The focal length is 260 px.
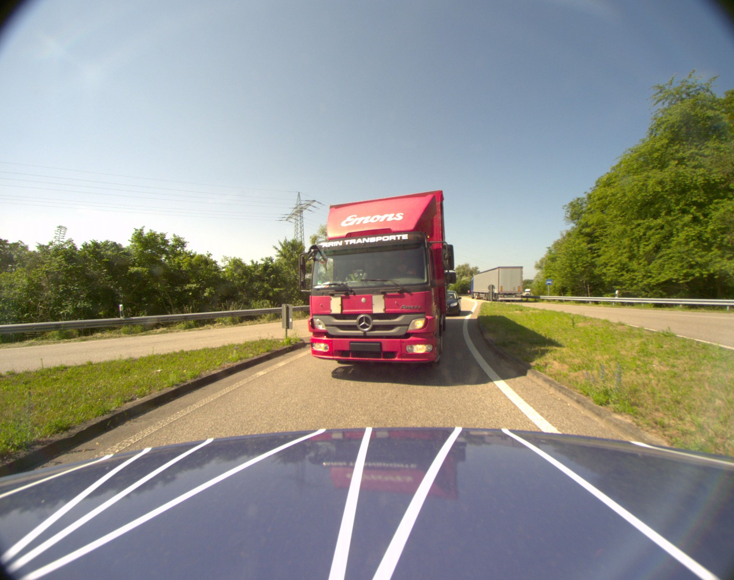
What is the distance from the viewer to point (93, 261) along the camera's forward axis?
15407 mm

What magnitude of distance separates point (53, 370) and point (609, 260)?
1433 inches

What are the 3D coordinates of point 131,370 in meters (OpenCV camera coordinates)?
(-5.24, 1.79, 5.91)

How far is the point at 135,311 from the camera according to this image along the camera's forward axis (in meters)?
18.5

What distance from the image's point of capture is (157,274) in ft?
55.6

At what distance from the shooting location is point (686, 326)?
9797 millimetres

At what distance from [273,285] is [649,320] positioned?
25245 millimetres

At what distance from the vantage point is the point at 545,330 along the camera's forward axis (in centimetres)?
902

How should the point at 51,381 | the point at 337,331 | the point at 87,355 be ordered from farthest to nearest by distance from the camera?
the point at 87,355 > the point at 51,381 > the point at 337,331

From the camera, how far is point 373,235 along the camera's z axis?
15.2 ft

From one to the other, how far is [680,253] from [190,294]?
4045cm

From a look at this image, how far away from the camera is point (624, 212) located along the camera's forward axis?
25215 mm

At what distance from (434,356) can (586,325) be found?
8.77 m

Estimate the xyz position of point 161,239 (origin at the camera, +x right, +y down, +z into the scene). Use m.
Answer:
(-13.06, -3.22, 17.08)

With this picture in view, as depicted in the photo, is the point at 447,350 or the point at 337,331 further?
the point at 447,350

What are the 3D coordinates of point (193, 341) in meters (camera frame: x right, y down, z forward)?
(-6.54, 1.95, 10.02)

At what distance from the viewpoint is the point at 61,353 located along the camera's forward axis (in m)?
8.73

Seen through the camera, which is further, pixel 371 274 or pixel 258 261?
pixel 258 261

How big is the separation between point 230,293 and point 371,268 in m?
17.9

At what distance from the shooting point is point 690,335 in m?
7.94

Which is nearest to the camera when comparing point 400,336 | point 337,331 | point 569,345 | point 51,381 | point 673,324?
point 400,336

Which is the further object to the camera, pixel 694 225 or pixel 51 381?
pixel 694 225

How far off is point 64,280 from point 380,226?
21.8 m
